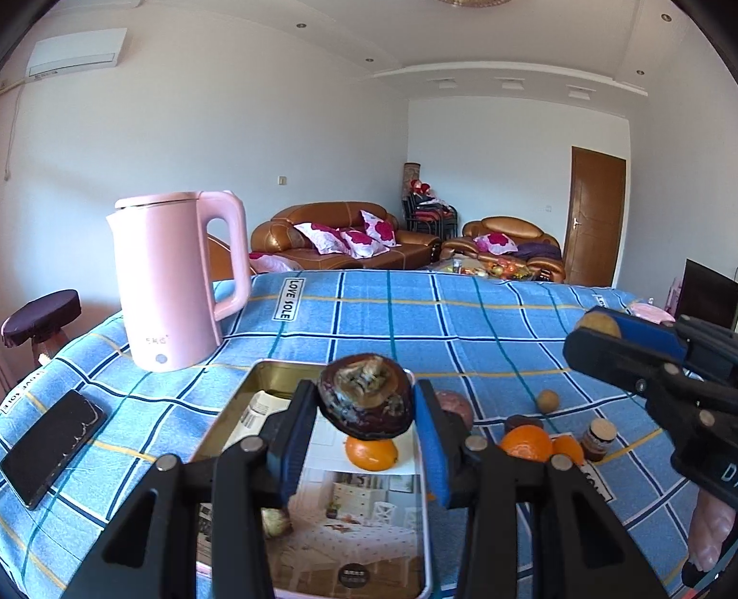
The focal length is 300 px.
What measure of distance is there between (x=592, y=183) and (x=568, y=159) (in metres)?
0.49

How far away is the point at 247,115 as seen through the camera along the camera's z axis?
2059 mm

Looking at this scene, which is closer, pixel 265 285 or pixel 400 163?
pixel 265 285

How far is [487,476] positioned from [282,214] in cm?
280.0

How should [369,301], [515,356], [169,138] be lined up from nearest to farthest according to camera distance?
[515,356]
[369,301]
[169,138]

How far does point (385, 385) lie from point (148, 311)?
31.5 centimetres

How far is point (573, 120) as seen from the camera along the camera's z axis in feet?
9.37

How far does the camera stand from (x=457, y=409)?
212 mm

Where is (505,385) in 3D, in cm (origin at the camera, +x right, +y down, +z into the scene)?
(16.0, 9.9, 30.5)

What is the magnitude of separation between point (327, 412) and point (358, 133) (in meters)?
3.87

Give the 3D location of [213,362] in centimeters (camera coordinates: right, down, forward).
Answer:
(-19.5, 7.7, 32.3)

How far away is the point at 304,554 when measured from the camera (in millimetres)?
127

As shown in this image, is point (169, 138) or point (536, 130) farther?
point (536, 130)

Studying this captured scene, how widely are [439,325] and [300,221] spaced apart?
7.865ft

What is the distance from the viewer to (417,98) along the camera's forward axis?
13.080 feet

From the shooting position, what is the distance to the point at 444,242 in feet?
11.54

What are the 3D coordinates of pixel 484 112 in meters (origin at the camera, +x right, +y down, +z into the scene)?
(1.743, -2.849, 3.532)

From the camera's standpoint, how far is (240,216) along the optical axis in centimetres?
32.7

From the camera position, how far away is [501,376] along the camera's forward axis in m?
0.32

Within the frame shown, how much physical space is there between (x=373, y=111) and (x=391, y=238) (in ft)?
6.41

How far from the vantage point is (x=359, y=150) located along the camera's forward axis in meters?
3.41

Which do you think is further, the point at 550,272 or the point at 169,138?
the point at 550,272

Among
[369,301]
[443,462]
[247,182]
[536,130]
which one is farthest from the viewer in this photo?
[536,130]
